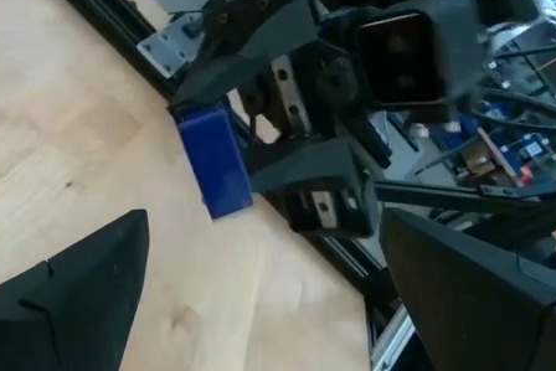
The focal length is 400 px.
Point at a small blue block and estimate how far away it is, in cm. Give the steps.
Pixel: (205, 124)
Opposite edges: (199, 110), (233, 211)
Span in the image = sqrt((233 - 199)^2 + (211 - 110)^2) = 107 px
Physical span ≈ 3.6 cm
Depth = focal length * physical span / span in the image = 400 * 3.6 / 107 = 13.5 cm
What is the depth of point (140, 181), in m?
0.358
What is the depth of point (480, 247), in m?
0.079
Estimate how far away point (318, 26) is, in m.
0.202
